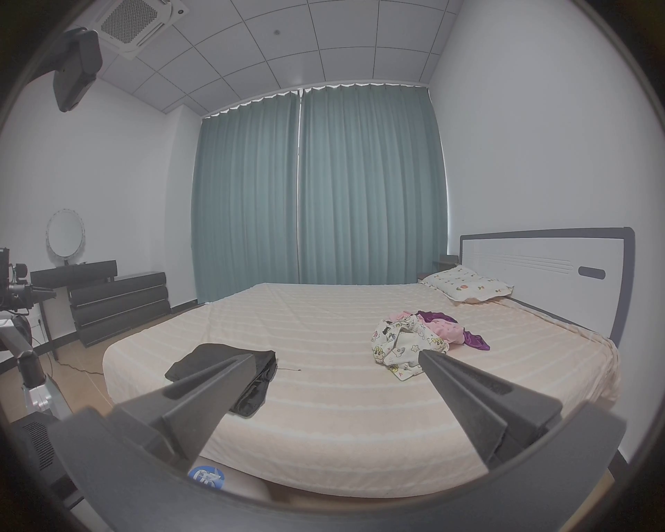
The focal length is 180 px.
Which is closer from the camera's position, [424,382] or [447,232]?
[424,382]

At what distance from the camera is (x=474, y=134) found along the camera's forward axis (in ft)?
3.542

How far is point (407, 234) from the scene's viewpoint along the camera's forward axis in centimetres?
186.6

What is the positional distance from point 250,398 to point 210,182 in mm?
2716

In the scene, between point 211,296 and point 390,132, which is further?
point 211,296

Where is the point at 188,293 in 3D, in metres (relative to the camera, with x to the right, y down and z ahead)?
(-2.018, 0.383, 2.092)

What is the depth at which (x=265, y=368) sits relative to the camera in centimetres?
45.0

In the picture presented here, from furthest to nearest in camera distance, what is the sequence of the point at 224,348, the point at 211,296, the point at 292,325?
the point at 211,296
the point at 292,325
the point at 224,348

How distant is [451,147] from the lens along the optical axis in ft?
4.787

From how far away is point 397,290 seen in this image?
4.520 ft

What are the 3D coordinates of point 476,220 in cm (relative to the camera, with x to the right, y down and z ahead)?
(125.7, -40.3, 127.0)

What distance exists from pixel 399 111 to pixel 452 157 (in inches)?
34.39

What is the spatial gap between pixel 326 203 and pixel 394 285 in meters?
1.130

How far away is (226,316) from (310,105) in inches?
97.73

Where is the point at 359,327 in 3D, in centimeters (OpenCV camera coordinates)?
(12.3, 26.7, 76.5)

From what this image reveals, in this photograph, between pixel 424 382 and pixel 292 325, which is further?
pixel 292 325

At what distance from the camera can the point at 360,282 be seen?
1.978 metres

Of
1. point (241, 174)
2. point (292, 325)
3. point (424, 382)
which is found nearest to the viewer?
point (424, 382)

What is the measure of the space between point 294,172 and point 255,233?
87.0cm

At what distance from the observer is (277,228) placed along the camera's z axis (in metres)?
2.026

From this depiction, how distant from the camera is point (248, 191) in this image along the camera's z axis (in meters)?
2.012

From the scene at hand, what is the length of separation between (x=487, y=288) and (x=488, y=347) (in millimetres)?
646

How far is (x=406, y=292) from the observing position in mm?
1296
